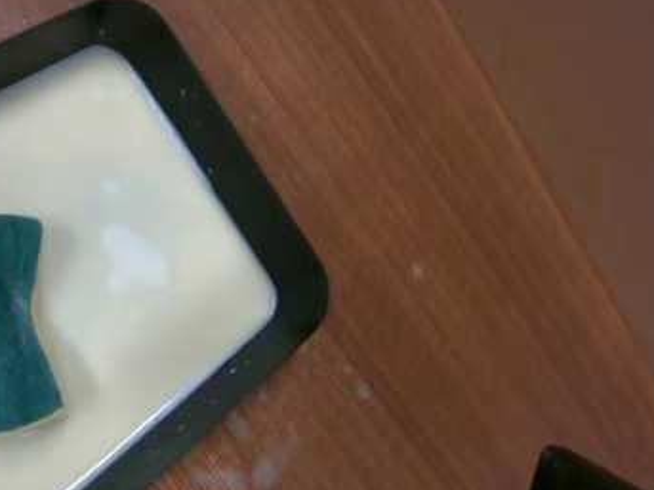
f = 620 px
Check: the dark-rimmed cream tray at <241, 204> nearer than 10 cm to camera? Reply YES or NO. Not visible? Then just say NOT_FOUND.
NO.

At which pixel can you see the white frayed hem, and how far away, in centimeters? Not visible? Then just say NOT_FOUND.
NOT_FOUND

